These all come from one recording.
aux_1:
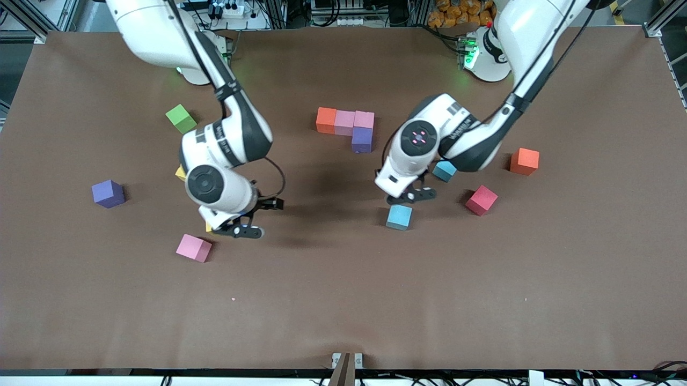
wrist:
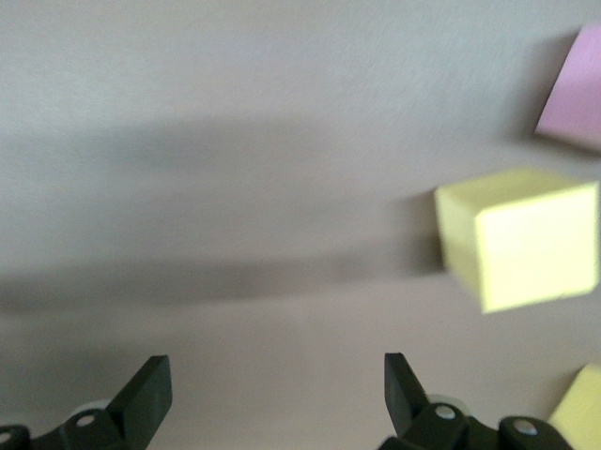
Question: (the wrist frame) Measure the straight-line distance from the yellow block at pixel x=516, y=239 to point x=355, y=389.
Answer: 181mm or so.

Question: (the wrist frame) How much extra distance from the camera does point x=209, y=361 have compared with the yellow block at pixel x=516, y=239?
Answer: 102mm behind.

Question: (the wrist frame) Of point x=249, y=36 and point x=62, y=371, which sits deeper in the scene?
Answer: I'd go with point x=62, y=371.

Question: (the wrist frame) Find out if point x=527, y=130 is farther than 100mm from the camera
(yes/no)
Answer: Yes

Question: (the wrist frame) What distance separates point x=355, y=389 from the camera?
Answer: 299mm, roughly.

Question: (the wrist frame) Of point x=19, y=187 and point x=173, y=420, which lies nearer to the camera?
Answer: Point x=19, y=187.

